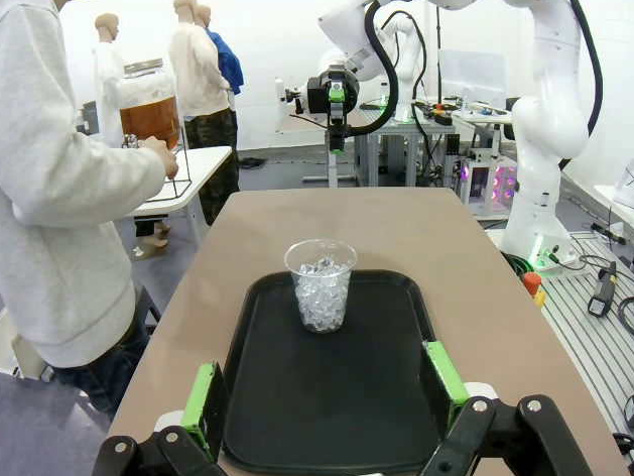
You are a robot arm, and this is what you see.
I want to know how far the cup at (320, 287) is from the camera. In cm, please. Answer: Maybe 43.1cm.
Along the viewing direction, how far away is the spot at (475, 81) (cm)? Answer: Approximately 214.4cm.
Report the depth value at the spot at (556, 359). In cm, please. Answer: 40.8cm.
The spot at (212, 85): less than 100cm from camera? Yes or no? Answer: No
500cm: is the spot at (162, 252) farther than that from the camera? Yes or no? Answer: No
